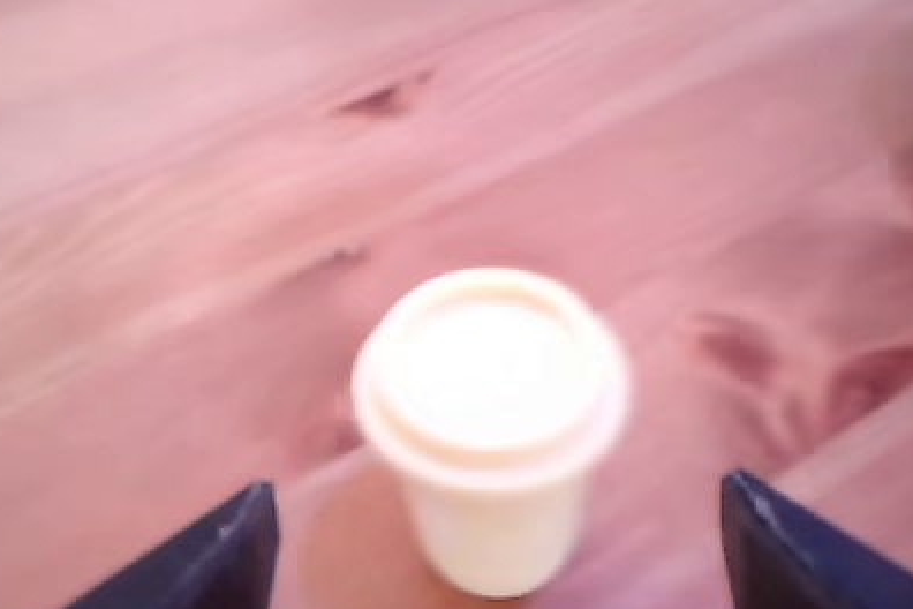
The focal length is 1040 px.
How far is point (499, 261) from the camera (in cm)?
21.5
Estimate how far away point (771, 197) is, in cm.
22.6
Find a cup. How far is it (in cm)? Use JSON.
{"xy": [487, 379], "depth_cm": 13.7}
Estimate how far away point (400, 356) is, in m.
0.14
